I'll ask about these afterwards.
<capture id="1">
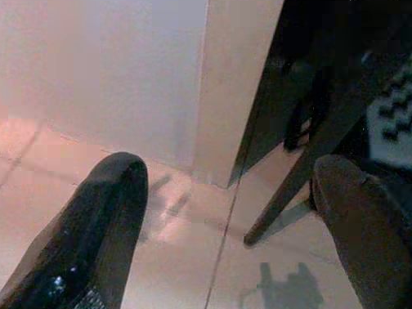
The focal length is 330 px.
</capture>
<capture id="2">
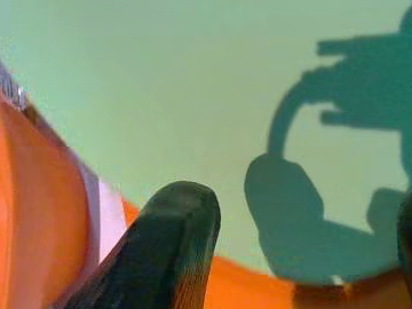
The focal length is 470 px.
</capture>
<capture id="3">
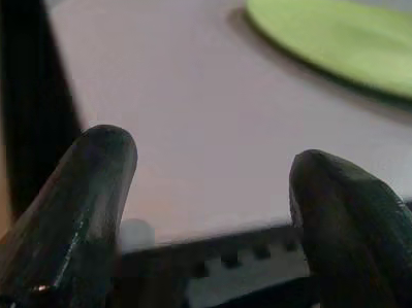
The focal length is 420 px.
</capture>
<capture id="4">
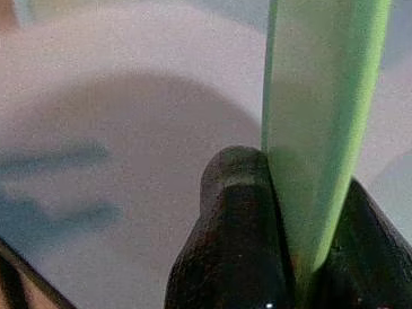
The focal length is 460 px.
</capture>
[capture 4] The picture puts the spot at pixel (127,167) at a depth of 0.282 m.
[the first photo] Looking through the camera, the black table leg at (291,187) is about 0.536 m away.
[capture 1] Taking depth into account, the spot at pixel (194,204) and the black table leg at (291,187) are 0.331 m apart.
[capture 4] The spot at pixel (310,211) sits 0.060 m from the camera.
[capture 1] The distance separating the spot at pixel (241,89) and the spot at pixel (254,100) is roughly 0.034 m.
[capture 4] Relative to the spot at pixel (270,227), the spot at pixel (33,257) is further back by 0.161 m.
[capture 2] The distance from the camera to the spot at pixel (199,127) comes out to 0.150 m.
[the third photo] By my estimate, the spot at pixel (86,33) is 0.309 m from the camera.
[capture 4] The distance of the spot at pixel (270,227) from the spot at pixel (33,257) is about 0.189 m.
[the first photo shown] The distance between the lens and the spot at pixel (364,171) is 0.083 m.
